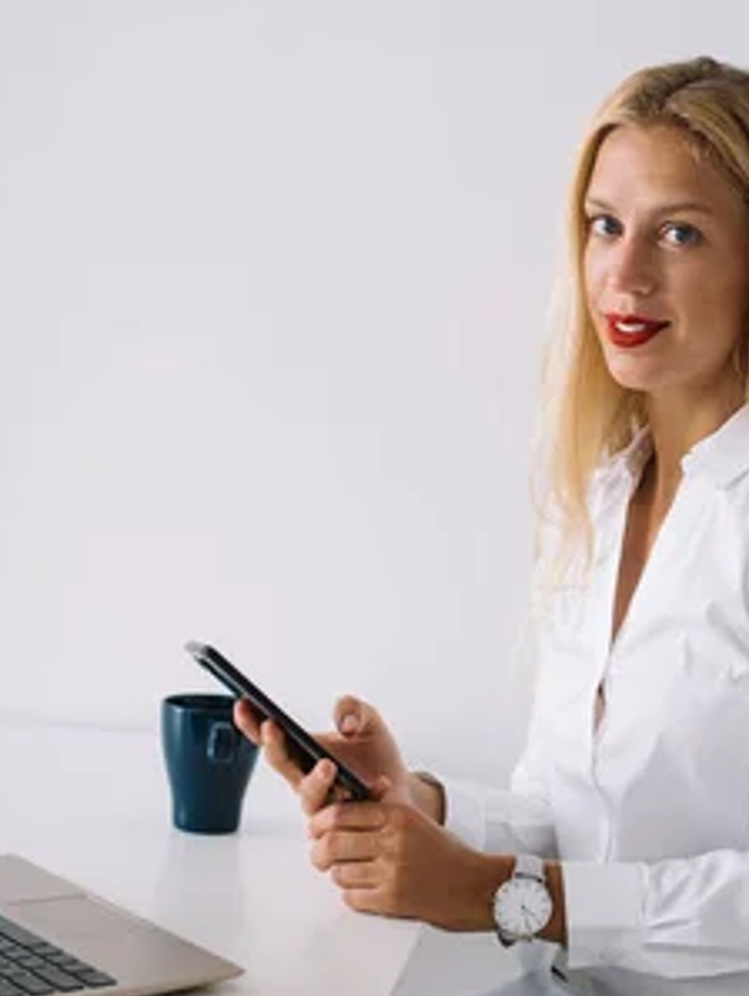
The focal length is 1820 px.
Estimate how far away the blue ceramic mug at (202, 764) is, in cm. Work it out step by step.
Edge pixels: (208, 693), (208, 836)
Physical size ≈ 11.2 cm
Size in pixels = 836 - 693 = 143 px
Distance = focal length * physical size / size in pixels = 1820 * 11.2 / 143 = 142.5 cm
